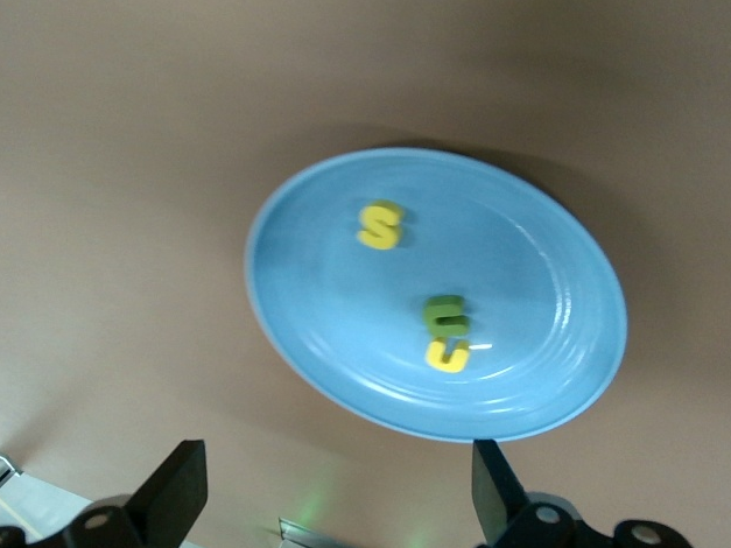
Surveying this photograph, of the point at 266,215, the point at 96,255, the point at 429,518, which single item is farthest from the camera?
the point at 429,518

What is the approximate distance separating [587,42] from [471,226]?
85mm

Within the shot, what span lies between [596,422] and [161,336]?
1.062 ft

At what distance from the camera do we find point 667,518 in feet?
1.007

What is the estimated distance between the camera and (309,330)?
284mm

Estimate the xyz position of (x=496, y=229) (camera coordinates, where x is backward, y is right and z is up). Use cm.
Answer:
(-20.8, 6.0, 2.1)

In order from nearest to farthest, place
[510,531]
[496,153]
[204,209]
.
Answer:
1. [510,531]
2. [496,153]
3. [204,209]

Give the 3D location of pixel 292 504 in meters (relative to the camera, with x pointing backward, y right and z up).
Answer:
(-0.496, -0.081, -0.255)

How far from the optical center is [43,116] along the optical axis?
0.859 ft

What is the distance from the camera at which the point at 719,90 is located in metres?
0.156

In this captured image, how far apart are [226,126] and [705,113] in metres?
0.204

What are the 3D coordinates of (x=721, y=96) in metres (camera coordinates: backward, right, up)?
(-0.157, 0.125, 0.062)

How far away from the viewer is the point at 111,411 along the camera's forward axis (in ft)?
1.620

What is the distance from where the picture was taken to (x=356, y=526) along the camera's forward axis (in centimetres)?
48.1

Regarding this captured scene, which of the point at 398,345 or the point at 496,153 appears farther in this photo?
the point at 398,345

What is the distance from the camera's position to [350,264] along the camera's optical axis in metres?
0.250

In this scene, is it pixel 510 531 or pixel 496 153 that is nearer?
pixel 510 531

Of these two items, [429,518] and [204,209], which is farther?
[429,518]

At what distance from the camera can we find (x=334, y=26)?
183mm

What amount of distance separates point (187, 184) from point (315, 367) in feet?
0.448

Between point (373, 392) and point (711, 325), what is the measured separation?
189mm

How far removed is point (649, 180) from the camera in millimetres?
180

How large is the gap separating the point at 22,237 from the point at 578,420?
0.416m
